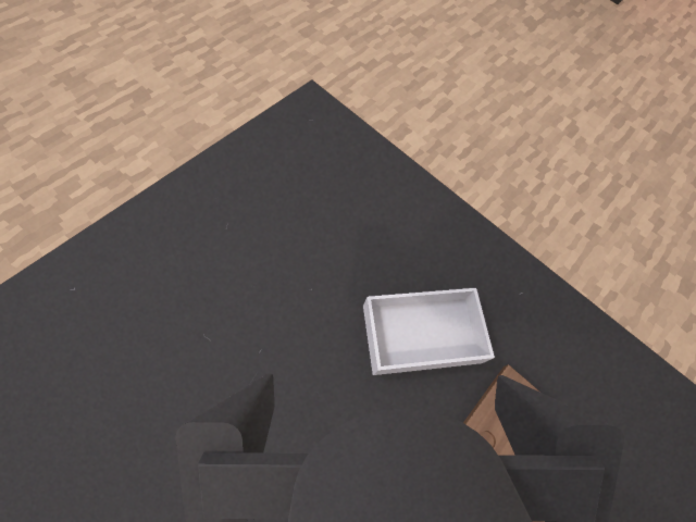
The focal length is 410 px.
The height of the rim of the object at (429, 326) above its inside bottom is 0.024 metres.
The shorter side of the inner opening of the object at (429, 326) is 0.058 metres.
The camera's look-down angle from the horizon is 65 deg.
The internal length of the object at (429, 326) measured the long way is 0.096 metres.
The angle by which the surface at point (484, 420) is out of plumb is 90 deg.
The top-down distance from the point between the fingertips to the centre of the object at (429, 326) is 0.099 metres.
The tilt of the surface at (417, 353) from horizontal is 0 deg.
